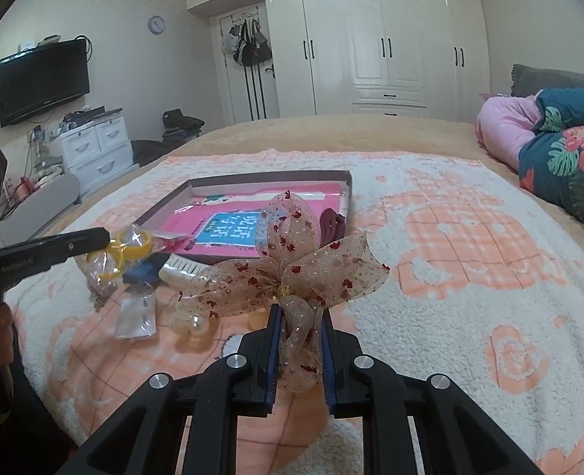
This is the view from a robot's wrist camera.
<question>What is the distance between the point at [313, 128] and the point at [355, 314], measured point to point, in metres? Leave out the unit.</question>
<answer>1.029</answer>
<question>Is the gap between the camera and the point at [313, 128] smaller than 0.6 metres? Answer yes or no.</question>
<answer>no</answer>
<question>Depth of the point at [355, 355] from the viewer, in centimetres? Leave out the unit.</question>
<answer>7.9</answer>
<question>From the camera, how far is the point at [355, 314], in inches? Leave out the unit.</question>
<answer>7.6</answer>
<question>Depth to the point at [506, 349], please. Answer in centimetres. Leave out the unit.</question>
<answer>12.8</answer>
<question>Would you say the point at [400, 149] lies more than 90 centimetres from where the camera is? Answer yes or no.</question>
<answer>no</answer>
